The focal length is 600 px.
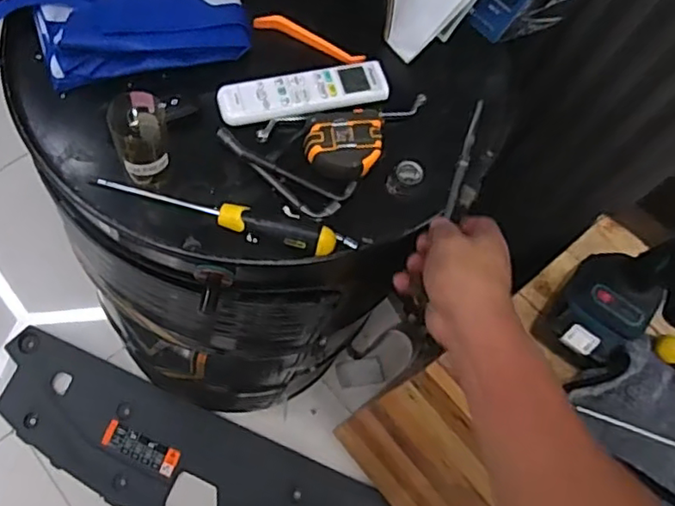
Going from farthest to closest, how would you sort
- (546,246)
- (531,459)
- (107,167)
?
(546,246) > (107,167) > (531,459)

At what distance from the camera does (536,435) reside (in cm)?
38.5

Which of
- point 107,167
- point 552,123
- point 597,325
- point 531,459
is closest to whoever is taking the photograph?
point 531,459

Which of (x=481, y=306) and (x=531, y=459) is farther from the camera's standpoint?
(x=481, y=306)

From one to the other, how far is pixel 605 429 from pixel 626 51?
42.7cm

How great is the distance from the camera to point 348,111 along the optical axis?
0.644 meters

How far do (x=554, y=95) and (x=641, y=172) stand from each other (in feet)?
0.468

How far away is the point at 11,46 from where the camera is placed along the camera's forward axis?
612 mm

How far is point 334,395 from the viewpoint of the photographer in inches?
55.47

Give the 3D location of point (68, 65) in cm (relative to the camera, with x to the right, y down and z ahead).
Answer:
(-29.0, -20.1, 60.4)

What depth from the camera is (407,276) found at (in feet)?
1.686

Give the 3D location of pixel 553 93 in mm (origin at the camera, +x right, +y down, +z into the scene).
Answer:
(269, -208, 853)

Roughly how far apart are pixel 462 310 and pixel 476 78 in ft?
1.377

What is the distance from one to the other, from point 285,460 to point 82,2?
103.4cm

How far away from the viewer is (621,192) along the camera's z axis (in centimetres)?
88.2

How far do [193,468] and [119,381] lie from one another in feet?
0.840

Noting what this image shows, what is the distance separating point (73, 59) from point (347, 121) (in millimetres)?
298

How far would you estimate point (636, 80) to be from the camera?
30.82 inches

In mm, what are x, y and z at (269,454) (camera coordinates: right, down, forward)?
(-160, 447, 1339)

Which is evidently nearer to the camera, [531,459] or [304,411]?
[531,459]

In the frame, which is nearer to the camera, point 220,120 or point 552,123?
point 220,120

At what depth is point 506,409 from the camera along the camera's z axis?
1.329ft

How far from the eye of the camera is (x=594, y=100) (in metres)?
0.830
